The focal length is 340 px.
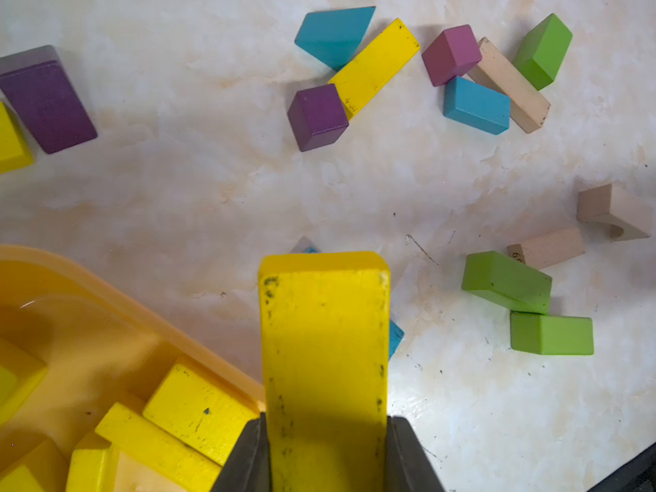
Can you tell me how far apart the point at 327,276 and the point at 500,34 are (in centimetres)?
37.1

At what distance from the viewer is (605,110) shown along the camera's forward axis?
1.259 ft

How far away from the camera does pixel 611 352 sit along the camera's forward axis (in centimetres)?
33.8

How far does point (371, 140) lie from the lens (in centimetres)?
27.2

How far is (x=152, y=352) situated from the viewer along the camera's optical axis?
0.650ft

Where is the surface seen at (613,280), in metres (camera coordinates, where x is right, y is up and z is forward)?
(0.286, -0.032, 0.352)

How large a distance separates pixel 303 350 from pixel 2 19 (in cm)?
26.0

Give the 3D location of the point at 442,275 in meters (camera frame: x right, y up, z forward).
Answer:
(0.092, -0.022, 0.280)

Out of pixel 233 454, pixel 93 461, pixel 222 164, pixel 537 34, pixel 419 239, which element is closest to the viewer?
pixel 233 454

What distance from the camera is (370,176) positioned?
0.268 m

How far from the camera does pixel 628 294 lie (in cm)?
35.8

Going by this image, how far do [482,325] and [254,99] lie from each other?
24.4cm

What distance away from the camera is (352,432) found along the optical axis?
84 millimetres

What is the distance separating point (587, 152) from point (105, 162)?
0.434 meters

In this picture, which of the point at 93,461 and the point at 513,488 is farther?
the point at 513,488

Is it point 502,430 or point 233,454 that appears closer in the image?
point 233,454

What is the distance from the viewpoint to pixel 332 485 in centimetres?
8.6

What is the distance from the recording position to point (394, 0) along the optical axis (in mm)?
299

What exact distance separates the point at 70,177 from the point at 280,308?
0.191 meters

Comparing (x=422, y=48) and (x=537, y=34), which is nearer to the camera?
(x=422, y=48)

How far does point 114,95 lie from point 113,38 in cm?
3.6

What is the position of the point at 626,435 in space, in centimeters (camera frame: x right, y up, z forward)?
(28.2, -16.8, 33.1)

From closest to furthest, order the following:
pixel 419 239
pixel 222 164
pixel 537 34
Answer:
pixel 222 164 → pixel 419 239 → pixel 537 34
